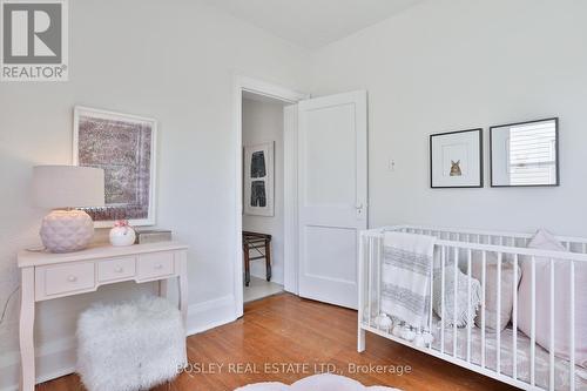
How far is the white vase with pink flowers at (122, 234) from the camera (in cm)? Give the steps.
Edge pixels: (108, 234), (136, 234)
Real size ≈ 16.3 cm
Size in the image = 136 - 108 = 28 px
Focal length ≈ 310 px
Depth = focal length * real size / size in the image = 310 * 16.3 / 28 = 180.5 cm
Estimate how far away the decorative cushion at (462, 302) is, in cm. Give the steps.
Edge pixels: (452, 264), (452, 325)
Real size ≈ 34.9 cm
Size in the image = 325 - 264 = 61 px
Depth = focal length * real size / size in the image = 310 * 34.9 / 61 = 177.4 cm
